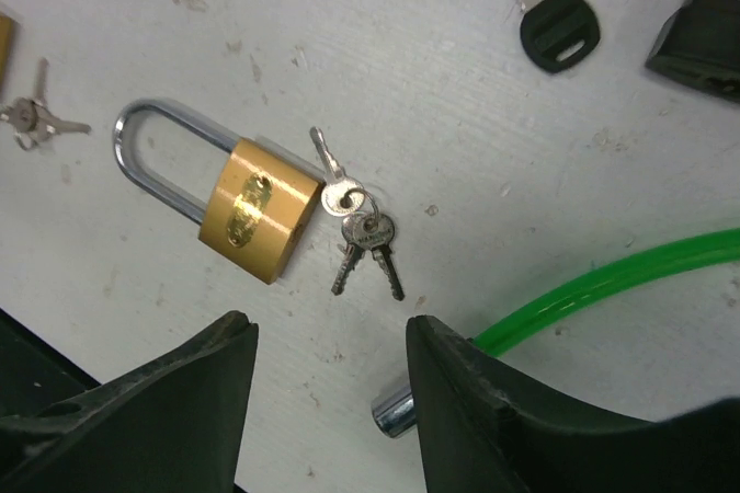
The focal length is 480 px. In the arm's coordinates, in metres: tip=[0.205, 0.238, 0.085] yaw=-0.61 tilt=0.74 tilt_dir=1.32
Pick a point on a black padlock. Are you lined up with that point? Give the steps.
Black padlock: pixel (730, 44)
Spot straight below the gripper: (385, 270)
Gap right in the picture ≈ 0.118 m
Gap up in the picture ≈ 0.087 m
Picture right, in the arm's axes = (cos(yaw), sin(yaw)) = (cos(-0.61), sin(-0.61)) = (0.820, -0.573)
Picture up, in the arm's axes = (-sin(yaw), cos(yaw)) = (0.573, 0.820)
Move = gap right × picture right + gap up × picture up = 0.118 × (0.820, -0.573) + 0.087 × (0.573, 0.820) = (0.147, 0.004) m
Goal = tip + move = (0.205, 0.238) + (0.147, 0.004) = (0.352, 0.242) m
Length of the move = √(0.147² + 0.004²) = 0.147 m
Lined up (within 0.02 m)? 0.147 ≥ 0.02, so no
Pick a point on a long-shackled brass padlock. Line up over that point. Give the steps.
Long-shackled brass padlock: pixel (253, 219)
Spot straight below the gripper: (385, 270)
Gap right in the picture ≈ -0.060 m
Gap up in the picture ≈ 0.024 m
Picture right, in the arm's axes = (cos(yaw), sin(yaw)) = (cos(-0.61), sin(-0.61)) = (0.820, -0.573)
Picture up, in the arm's axes = (-sin(yaw), cos(yaw)) = (0.573, 0.820)
Move = gap right × picture right + gap up × picture up = -0.060 × (0.820, -0.573) + 0.024 × (0.573, 0.820) = (-0.035, 0.054) m
Goal = tip + move = (0.205, 0.238) + (-0.035, 0.054) = (0.170, 0.292) m
Length of the move = √((-0.035)² + 0.054²) = 0.064 m
Lined up to begin with (within 0.02 m)? 0.064 ≥ 0.02, so no
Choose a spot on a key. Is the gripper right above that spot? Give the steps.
Key: pixel (559, 27)
Spot straight below the gripper: (385, 270)
Gap right in the picture ≈ 0.068 m
Gap up in the picture ≈ 0.101 m
Picture right, in the arm's axes = (cos(yaw), sin(yaw)) = (cos(-0.61), sin(-0.61)) = (0.820, -0.573)
Picture up, in the arm's axes = (-sin(yaw), cos(yaw)) = (0.573, 0.820)
Move = gap right × picture right + gap up × picture up = 0.068 × (0.820, -0.573) + 0.101 × (0.573, 0.820) = (0.114, 0.044) m
Goal = tip + move = (0.205, 0.238) + (0.114, 0.044) = (0.319, 0.282) m
Length of the move = √(0.114² + 0.044²) = 0.122 m
Lined up (within 0.02 m)? 0.122 ≥ 0.02, so no
